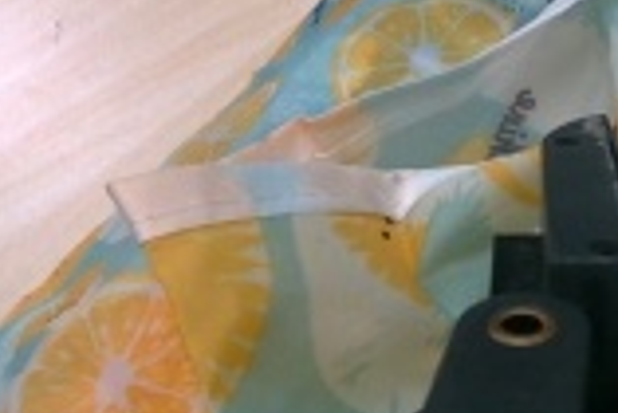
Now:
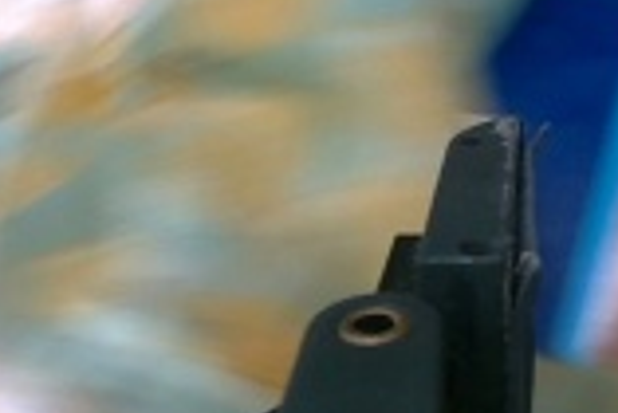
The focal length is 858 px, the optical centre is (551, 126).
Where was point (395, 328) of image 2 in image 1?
on the gripper
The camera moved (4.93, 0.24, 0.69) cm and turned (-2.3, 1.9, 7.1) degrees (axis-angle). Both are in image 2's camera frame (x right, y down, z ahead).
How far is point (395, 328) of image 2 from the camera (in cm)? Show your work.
Same point in image 1: it moves with the camera, so can't triangulate
Estimated depth ≈ 7.0 cm
